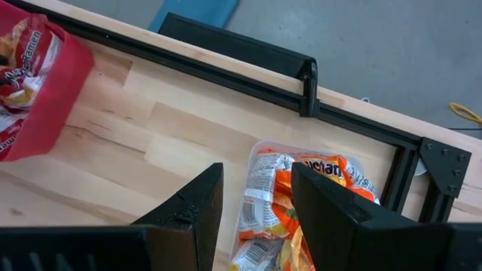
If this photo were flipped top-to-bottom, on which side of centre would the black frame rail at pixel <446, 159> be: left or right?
right
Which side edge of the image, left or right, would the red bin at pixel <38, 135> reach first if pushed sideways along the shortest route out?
left
